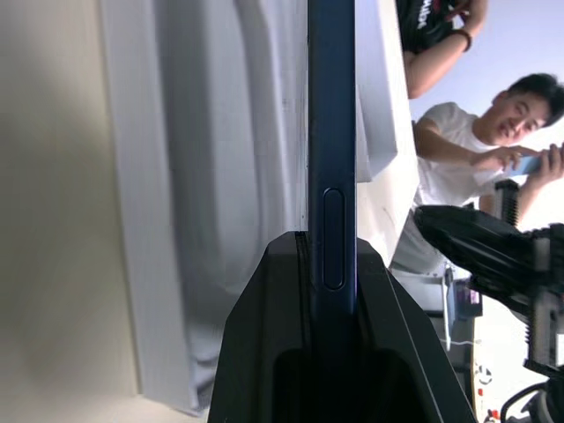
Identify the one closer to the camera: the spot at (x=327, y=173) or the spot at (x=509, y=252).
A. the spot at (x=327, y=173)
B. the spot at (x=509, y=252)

A

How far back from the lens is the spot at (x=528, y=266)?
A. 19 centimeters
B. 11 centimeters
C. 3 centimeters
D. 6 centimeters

A

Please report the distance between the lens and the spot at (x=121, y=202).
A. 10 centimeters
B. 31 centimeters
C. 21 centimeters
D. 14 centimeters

A

